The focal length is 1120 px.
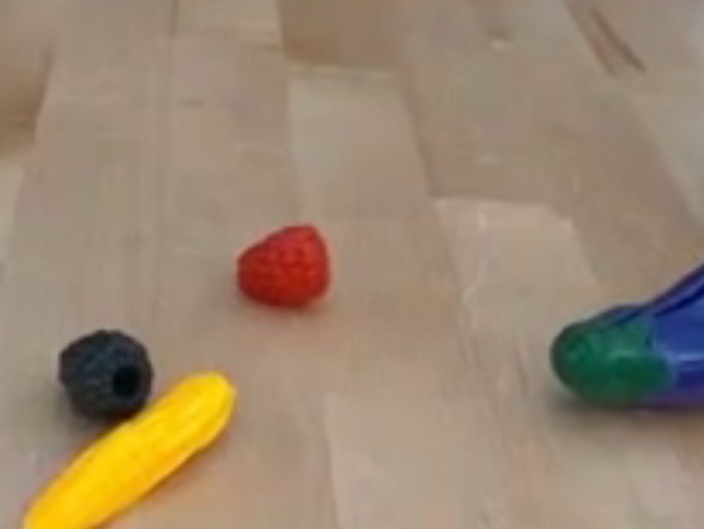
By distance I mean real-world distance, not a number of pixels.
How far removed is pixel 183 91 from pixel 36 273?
13.4cm

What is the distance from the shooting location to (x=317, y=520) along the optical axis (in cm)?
26.3

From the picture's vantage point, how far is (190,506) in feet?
0.85

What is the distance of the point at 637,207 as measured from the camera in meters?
0.41

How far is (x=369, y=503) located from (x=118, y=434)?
0.208 ft

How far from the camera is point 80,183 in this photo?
0.37 meters

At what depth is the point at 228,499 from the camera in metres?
0.26

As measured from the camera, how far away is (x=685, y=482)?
0.973 ft

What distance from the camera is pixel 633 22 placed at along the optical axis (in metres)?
0.56

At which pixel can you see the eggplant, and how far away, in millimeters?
(681, 338), 305 millimeters

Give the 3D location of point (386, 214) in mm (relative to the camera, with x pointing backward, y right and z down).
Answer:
(-383, 10, -15)

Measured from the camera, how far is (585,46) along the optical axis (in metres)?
0.53

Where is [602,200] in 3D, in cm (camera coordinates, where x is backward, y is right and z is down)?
(-41.5, 8.6, -2.1)

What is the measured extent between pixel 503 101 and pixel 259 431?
230mm
